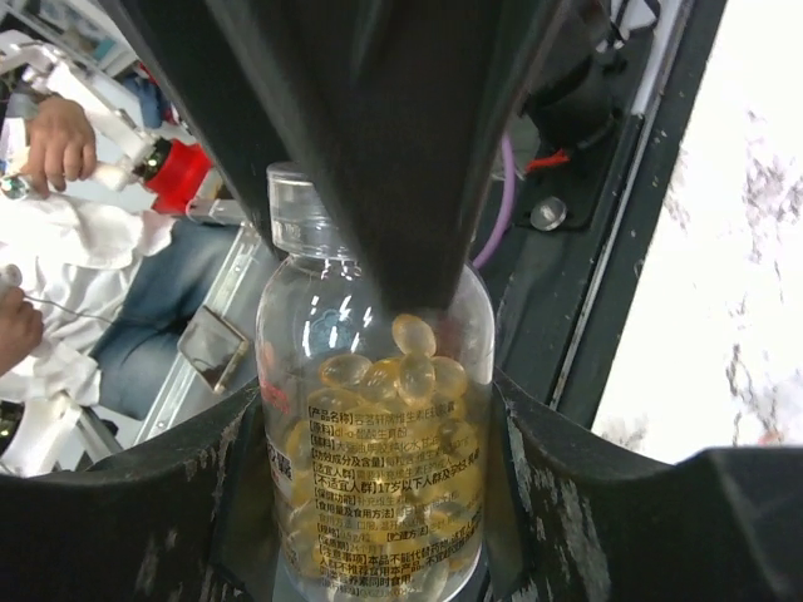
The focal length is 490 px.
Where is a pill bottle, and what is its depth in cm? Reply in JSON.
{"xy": [378, 394], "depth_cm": 8.5}
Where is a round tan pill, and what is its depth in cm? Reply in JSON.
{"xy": [414, 337], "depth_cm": 8.6}
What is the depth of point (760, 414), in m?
0.266
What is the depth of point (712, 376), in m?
0.289
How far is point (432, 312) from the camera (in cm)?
8.6
